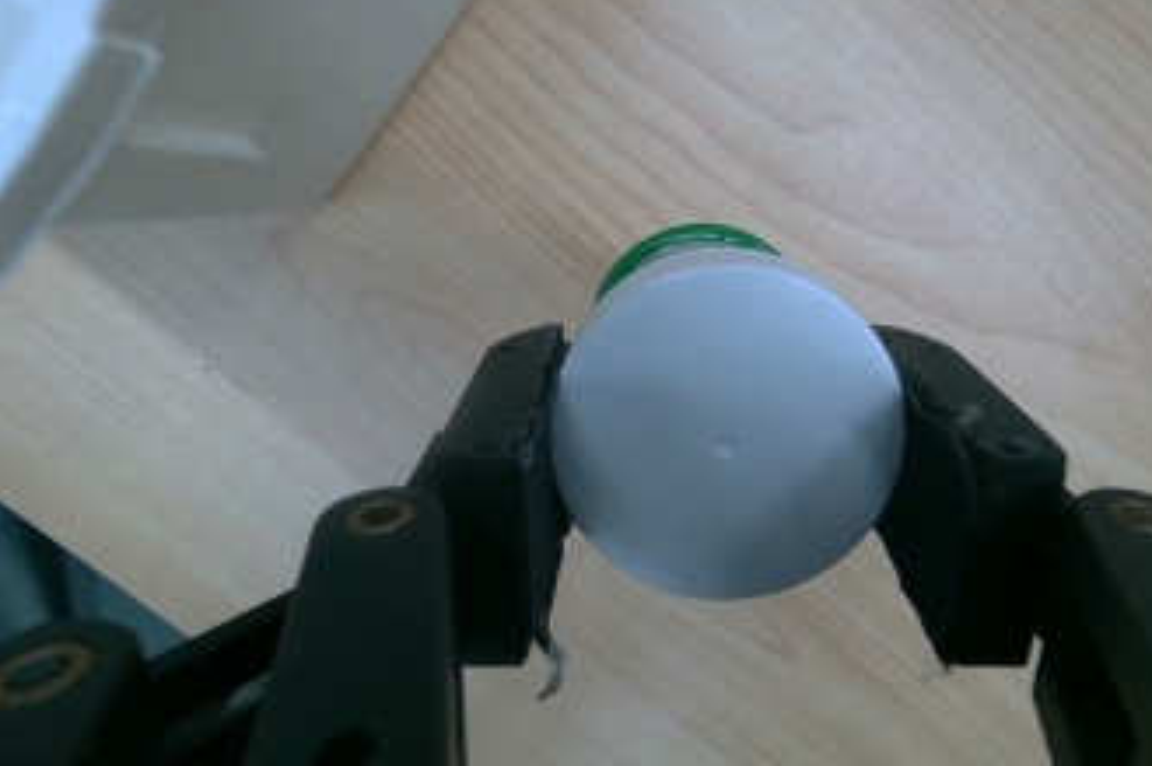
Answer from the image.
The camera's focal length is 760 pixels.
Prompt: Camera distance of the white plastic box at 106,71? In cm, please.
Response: 9.4

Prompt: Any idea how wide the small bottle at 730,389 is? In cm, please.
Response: 4.0

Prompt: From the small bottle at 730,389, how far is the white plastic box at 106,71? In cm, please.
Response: 8.7

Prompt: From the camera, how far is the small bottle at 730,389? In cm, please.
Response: 8.5

